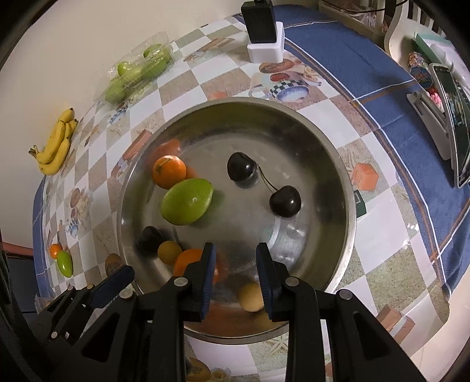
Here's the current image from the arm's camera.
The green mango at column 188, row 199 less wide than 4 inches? yes
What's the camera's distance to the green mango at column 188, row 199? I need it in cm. 15.4 centimeters
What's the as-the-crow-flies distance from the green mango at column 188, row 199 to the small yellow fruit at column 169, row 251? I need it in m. 0.057 meters
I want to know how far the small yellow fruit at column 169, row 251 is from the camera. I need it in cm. 16.4 centimeters
